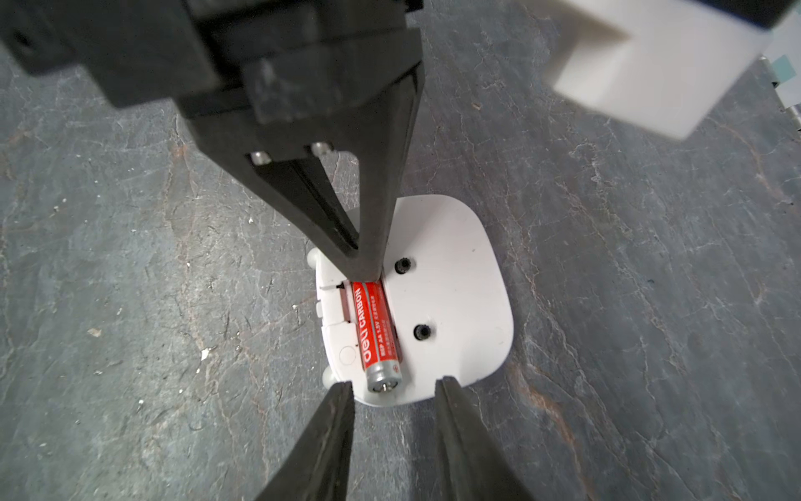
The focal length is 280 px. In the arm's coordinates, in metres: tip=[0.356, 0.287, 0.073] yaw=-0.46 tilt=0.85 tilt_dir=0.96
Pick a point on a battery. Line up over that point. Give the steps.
Battery: at (376, 332)
Where the gripper would land: (385, 394)
Gap right in the image ~ -0.005 m
Gap up in the image ~ 0.023 m
Image right, in the arm's axes = (cos(yaw), sin(yaw)) = (cos(-0.46), sin(-0.46)) = (0.896, -0.444)
Image up, in the arm's axes = (-sin(yaw), cos(yaw)) = (0.444, 0.896)
Move = gap right * image right + gap up * image up = -0.005 * (0.896, -0.444) + 0.023 * (0.444, 0.896) = (0.006, 0.023) m
Target = tip + move = (0.356, 0.287) + (0.006, 0.023) = (0.362, 0.310) m
Length of the move = sqrt(0.006**2 + 0.023**2) = 0.024 m
Lined up before the move (within 0.02 m)? 0.024 >= 0.02, so no
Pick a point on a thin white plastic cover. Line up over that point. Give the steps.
Thin white plastic cover: at (452, 296)
Where the gripper would land: (385, 394)
Gap right in the image ~ 0.034 m
Gap up in the image ~ 0.041 m
Image right, in the arm's axes = (cos(yaw), sin(yaw)) = (cos(-0.46), sin(-0.46)) = (0.896, -0.444)
Image up, in the arm's axes = (-sin(yaw), cos(yaw)) = (0.444, 0.896)
Move = gap right * image right + gap up * image up = 0.034 * (0.896, -0.444) + 0.041 * (0.444, 0.896) = (0.049, 0.022) m
Target = tip + move = (0.356, 0.287) + (0.049, 0.022) = (0.405, 0.309) m
Length of the move = sqrt(0.049**2 + 0.022**2) = 0.054 m
Lined up before the move (within 0.02 m)? 0.054 >= 0.02, so no
